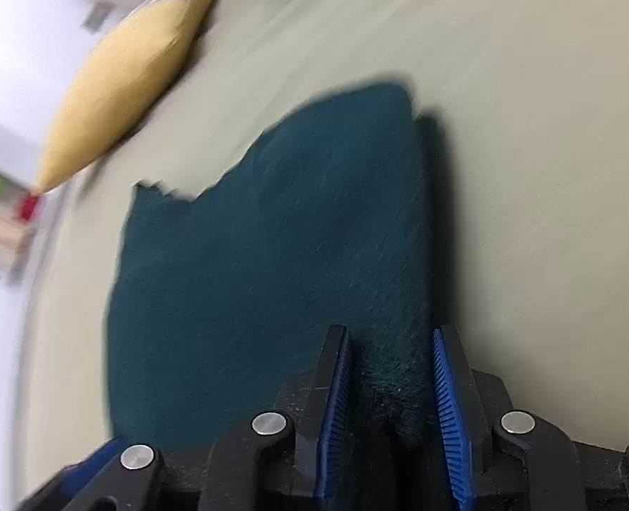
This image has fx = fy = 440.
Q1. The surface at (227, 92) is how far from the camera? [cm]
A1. Seen from the camera, the surface at (227, 92) lies at a depth of 39.6 centimeters.

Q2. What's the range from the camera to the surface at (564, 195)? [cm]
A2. Looking through the camera, the surface at (564, 195) is about 13.0 centimeters away.

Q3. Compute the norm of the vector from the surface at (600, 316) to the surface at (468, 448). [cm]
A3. The surface at (468, 448) lies at a distance from the surface at (600, 316) of about 6.7 centimeters.

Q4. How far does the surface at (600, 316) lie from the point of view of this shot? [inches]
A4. The distance between the lens and the surface at (600, 316) is 4.3 inches.

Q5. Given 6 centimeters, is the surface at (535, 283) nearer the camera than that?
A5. no

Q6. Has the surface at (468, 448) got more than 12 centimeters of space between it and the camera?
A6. no

